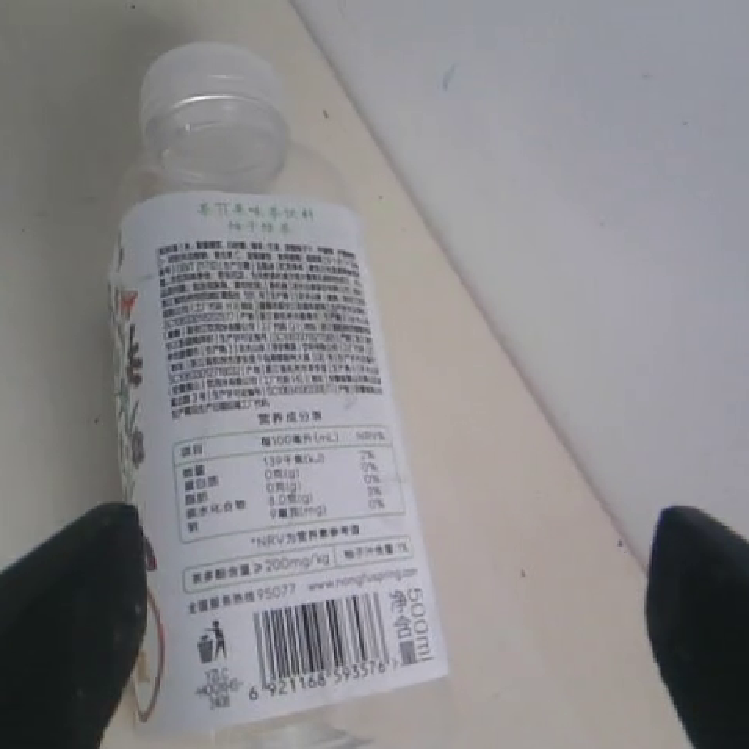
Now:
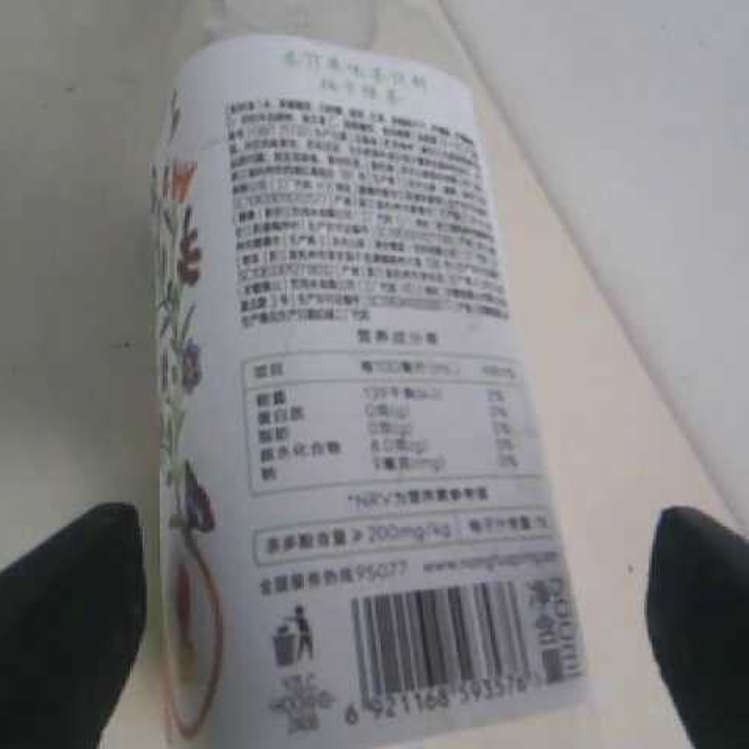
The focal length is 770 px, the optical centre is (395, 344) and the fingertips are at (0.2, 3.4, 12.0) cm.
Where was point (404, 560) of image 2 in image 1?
[293, 582]
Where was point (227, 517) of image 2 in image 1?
[165, 560]
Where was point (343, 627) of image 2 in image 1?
[248, 633]
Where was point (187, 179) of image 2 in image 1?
[130, 303]
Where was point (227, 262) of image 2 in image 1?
[161, 369]
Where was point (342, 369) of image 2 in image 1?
[246, 445]
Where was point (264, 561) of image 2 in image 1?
[190, 590]
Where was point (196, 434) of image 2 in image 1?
[142, 499]
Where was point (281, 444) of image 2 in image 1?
[201, 504]
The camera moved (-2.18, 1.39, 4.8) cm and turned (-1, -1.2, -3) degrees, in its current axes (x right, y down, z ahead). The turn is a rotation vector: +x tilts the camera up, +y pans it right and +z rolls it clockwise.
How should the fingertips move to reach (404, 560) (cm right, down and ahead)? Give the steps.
In image 1: (293, 582)
Lens distortion: small
With the camera's turn undone = (293, 582) rotated by (1, 1.2, 3) degrees = (298, 562)
Shift in x = 298 - 404 = -106 px
Pixels from centre = 298 - 395 = -97 px
Depth = (focal length * move right - pixels from centre * move ahead) / shift = (770 * (-2.18) - (-97) * 4.8) / (-106) = (-1678.6 - (-465.6)) / (-106) = -1213 / (-106) = 11.4 cm
Right of the camera = (x - centre x) * depth / focal length = (404 - 395) * 11.4 / 770 = 0.1 cm
Down from the camera = (y - centre y) * depth / focal length = (560 - 344) * 11.4 / 770 = 3.2 cm
From the fingertips = (right, down, depth) - fingertips = (0.1, 3.2, 11.4) - (0.2, 3.4, 12.0) = (-0.1, -0.2, -0.6) cm
Between the fingers? yes
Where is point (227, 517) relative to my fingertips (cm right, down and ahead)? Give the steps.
In image 1: (165, 560)
Lens distortion: small
With the camera's turn undone = (165, 560) rotated by (1, 1.2, 3) degrees = (173, 533)
Shift in x = 173 - 227 = -54 px
Pixels from centre = 173 - 395 = -222 px
Depth = (focal length * move right - pixels from centre * move ahead) / shift = (770 * (-2.18) - (-222) * 4.8) / (-54) = (-1678.6 - (-1065.6)) / (-54) = -613 / (-54) = 11.4 cm
Right of the camera = (x - centre x) * depth / focal length = (227 - 395) * 11.4 / 770 = -2.5 cm
Down from the camera = (y - centre y) * depth / focal length = (517 - 344) * 11.4 / 770 = 2.6 cm
From the fingertips = (right, down, depth) - fingertips = (-2.5, 2.6, 11.4) - (0.2, 3.4, 12.0) = (-2.7, -0.8, -0.6) cm
Between the fingers? maybe
